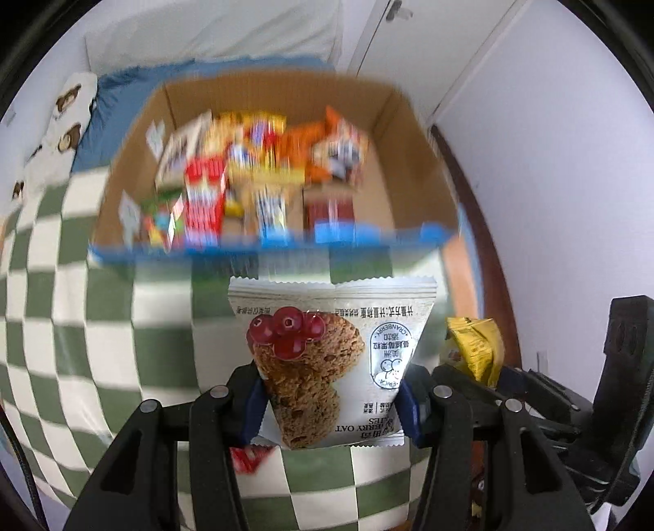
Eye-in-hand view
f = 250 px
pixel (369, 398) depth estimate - 8.8 cm
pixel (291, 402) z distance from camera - 8.8 cm
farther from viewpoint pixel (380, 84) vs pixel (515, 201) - pixel (515, 201)
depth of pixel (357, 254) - 25.0 cm
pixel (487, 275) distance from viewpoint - 140.4 cm
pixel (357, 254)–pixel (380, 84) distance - 24.6 cm
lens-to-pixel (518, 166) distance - 108.7 cm
